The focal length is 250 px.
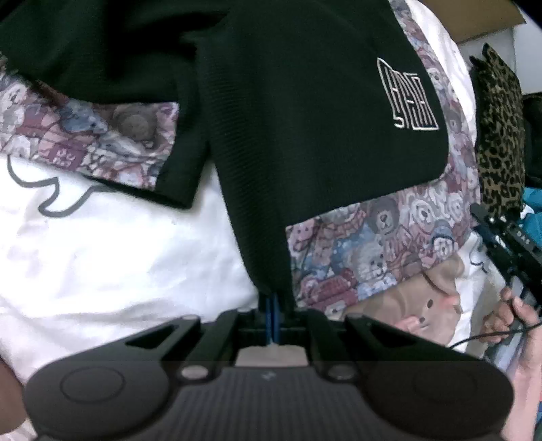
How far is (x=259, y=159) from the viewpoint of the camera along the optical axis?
0.153m

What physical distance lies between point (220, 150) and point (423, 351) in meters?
0.138

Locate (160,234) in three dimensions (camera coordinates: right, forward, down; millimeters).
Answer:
(-68, 145, -1)

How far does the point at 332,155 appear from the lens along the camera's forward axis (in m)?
0.176

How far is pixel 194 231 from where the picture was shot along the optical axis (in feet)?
0.500

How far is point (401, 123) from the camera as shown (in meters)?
0.201

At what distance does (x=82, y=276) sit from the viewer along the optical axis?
0.129m

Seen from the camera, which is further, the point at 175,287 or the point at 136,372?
the point at 175,287

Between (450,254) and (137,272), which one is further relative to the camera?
(450,254)

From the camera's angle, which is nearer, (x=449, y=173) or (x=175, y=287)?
(x=175, y=287)

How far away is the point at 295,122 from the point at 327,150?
0.031 meters

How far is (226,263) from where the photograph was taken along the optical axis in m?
0.160

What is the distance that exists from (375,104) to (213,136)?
0.500 feet

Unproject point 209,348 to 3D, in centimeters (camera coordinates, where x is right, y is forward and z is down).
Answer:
(-1.9, 7.3, 3.6)

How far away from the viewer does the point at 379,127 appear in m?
0.190

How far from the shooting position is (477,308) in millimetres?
293

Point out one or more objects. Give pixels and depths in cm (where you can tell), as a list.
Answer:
- white cover (102, 258): 13.4 cm
- teddy-bear print blanket (366, 251)
- white embroidered logo (407, 97): 20.6 cm
- black garment (305, 112): 16.7 cm

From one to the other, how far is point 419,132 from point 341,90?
0.105 meters
